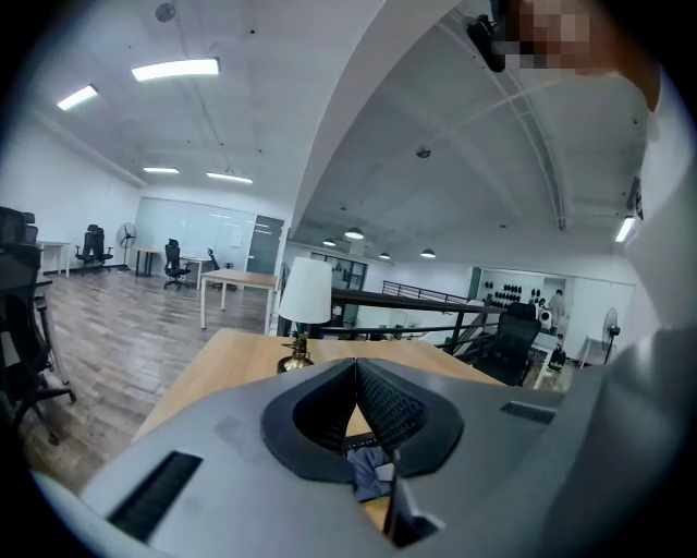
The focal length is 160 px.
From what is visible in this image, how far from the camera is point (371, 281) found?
8360mm

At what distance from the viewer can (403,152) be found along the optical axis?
2473 millimetres

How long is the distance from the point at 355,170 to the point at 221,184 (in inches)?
153.23

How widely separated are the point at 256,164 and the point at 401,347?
527.0 cm

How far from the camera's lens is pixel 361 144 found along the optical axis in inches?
98.63

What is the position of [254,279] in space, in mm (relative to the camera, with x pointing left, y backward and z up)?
(1368, -2103, -20)

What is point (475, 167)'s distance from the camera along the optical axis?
2212 mm

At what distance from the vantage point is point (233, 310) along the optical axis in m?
2.772

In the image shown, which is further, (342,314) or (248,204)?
(342,314)

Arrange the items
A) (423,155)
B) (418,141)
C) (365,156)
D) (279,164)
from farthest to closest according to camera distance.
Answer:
1. (279,164)
2. (365,156)
3. (418,141)
4. (423,155)

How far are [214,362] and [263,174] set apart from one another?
5.449 meters

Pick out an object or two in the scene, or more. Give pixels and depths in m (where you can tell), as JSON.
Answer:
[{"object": "white-shaded lamp", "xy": [306, 300], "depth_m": 0.422}, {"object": "cloth", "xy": [370, 472]}]

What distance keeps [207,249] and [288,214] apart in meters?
2.585

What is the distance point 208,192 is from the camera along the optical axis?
352.8cm

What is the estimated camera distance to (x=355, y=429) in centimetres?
30.4

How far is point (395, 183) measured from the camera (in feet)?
11.523

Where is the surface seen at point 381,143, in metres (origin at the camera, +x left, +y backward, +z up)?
(-0.514, -2.384, 2.361)

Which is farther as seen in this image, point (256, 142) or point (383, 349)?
point (256, 142)
